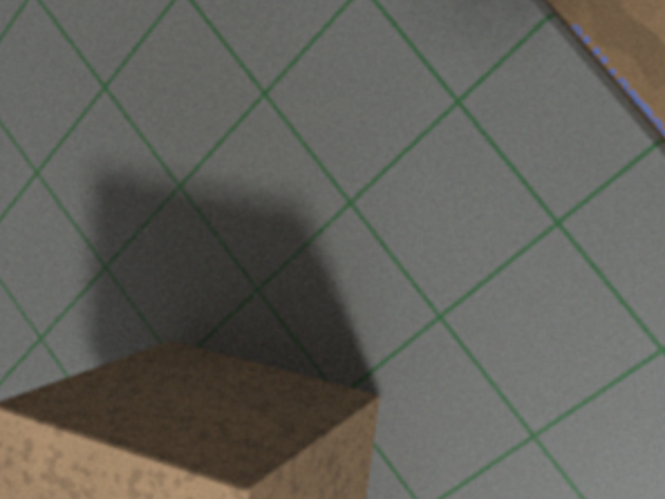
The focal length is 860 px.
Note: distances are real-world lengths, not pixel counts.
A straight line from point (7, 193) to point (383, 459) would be 7 in long.
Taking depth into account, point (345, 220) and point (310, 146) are 1 in apart.
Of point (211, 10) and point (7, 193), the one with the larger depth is point (7, 193).
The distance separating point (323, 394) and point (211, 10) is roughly 5 in.
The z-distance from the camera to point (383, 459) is 12 in.
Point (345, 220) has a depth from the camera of 11 in.
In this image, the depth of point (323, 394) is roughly 11 in.
